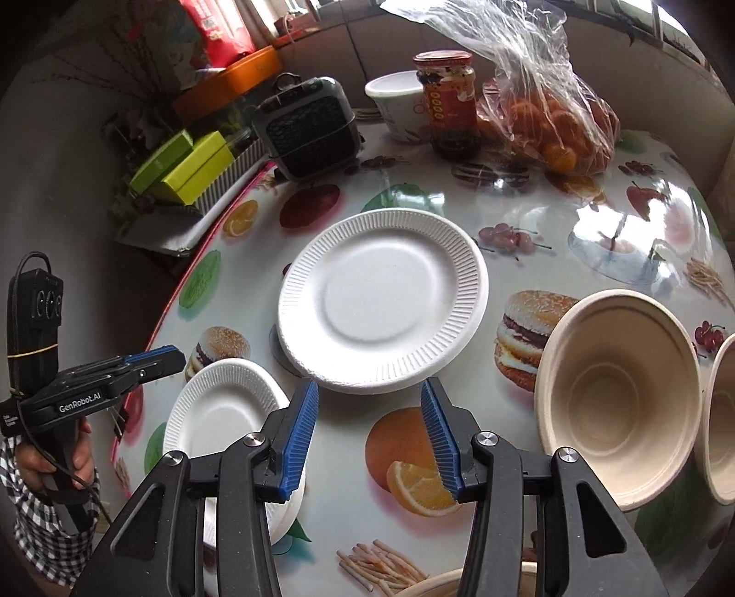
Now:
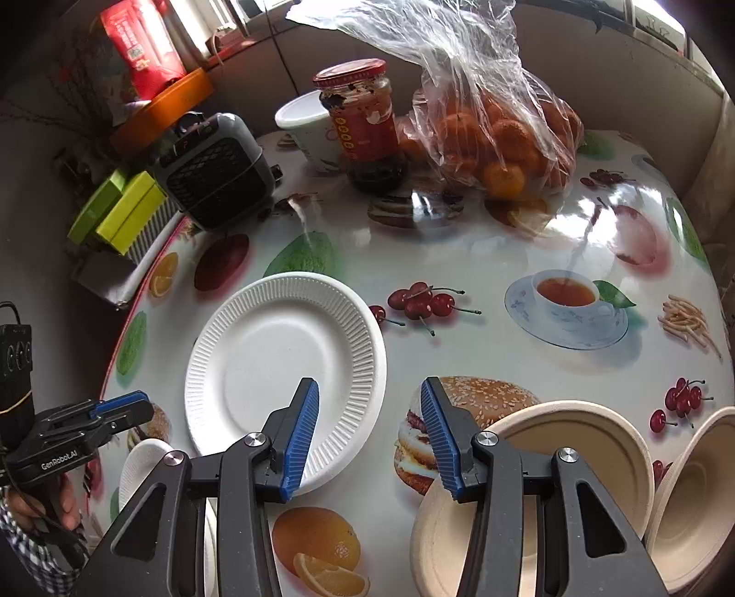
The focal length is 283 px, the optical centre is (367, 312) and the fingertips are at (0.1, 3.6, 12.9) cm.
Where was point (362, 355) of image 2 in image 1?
[467, 270]
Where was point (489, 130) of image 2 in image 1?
[549, 116]
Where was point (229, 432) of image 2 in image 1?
[330, 339]
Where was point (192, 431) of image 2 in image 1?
[287, 340]
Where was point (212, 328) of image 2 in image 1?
[308, 253]
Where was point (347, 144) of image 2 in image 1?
[438, 115]
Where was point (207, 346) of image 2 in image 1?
[305, 266]
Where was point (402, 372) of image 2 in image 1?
[497, 285]
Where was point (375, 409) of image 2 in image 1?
[479, 313]
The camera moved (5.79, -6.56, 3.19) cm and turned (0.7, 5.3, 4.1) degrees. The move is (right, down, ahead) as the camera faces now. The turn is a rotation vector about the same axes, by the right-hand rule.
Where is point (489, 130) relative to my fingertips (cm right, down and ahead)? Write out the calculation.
Match in image 1: (549, 116)
Lens distortion: too large to triangulate
Depth by eye ≈ 19.6 cm
Right of the camera ≈ 10.9 cm
Down from the camera ≈ -16.2 cm
From the fingertips = (right, down, depth) − fingertips = (10.9, -16.2, 19.6) − (0.1, 3.6, 12.9) = (10.8, -19.8, 6.7) cm
Between the fingers? no
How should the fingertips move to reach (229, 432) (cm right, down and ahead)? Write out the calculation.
Match in image 1: (330, 339)
Lens distortion: too large to triangulate
Depth by eye ≈ 18.6 cm
Right of the camera ≈ -10.6 cm
Down from the camera ≈ 9.3 cm
From the fingertips = (right, down, depth) − fingertips = (-10.6, 9.3, 18.6) − (0.1, 3.6, 12.9) = (-10.7, 5.7, 5.7) cm
Between the fingers? no
